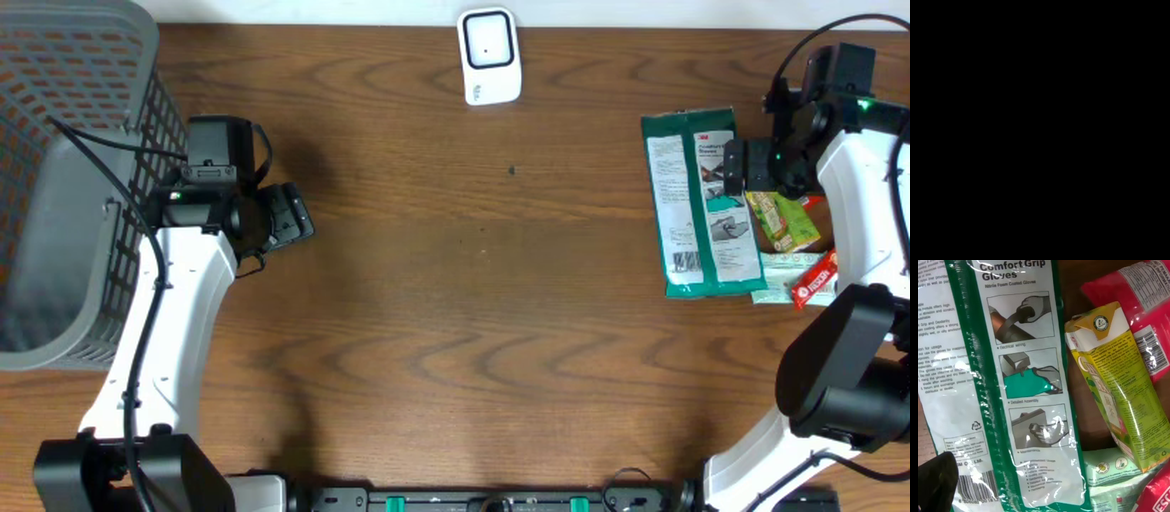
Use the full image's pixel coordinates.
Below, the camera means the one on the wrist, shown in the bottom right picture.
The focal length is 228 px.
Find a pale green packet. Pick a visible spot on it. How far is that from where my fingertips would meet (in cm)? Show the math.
Where the fingertips would meet: pixel (1064, 468), depth ~ 9.5 cm
Pale green packet: pixel (1116, 471), depth ~ 21.6 cm
Ahead = object depth - fingertip depth = 21.6 - 9.5 = 12.1 cm
Right of the fingertips ~ 4.9 cm
Down from the fingertips ~ 4.7 cm
Total distance = sqrt(ahead**2 + right**2 + down**2) = sqrt(12.1**2 + 4.9**2 + 4.7**2) = 13.9 cm
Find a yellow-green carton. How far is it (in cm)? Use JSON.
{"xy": [1123, 386], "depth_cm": 16.9}
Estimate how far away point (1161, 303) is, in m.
0.185
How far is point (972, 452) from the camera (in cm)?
20.4
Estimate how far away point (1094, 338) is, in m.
0.160
